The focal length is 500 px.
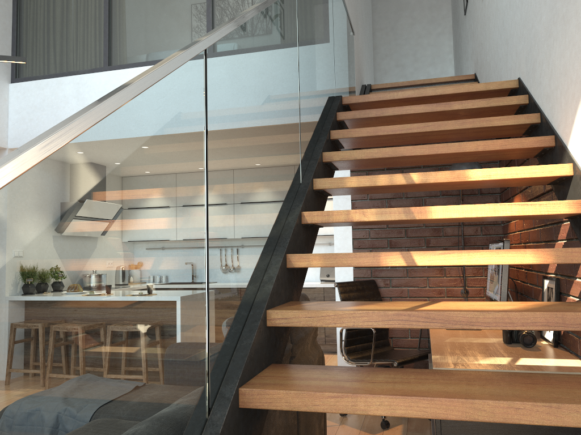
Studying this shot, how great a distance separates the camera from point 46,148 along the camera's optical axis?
0.72 metres

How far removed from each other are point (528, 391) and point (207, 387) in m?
0.79

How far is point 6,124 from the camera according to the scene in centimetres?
530

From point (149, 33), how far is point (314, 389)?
4616 mm

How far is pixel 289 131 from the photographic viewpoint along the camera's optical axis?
83.8 inches

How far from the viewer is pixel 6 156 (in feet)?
2.22

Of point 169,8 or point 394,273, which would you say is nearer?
point 394,273

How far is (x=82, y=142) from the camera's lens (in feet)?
2.66

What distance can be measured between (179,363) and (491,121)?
2.17 meters

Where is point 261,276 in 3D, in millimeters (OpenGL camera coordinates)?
(-96, -197, -1684)

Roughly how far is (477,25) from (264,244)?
14.2ft

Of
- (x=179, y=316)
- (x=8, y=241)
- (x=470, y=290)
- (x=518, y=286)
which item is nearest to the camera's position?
(x=8, y=241)

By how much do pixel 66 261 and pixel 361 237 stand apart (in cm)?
367

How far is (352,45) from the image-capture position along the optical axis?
4.40m

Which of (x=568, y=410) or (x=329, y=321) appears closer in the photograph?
(x=568, y=410)

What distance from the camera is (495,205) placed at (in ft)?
6.22

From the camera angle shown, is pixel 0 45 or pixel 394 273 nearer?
pixel 394 273

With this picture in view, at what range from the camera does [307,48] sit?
8.40 ft

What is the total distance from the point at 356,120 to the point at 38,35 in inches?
159

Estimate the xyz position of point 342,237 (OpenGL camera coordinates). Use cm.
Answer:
(45, -17, -435)

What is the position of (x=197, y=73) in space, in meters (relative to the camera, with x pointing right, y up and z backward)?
(-0.23, 0.36, -1.25)

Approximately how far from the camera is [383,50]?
8506mm

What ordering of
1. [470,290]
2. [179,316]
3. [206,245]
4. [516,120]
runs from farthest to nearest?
1. [470,290]
2. [516,120]
3. [206,245]
4. [179,316]
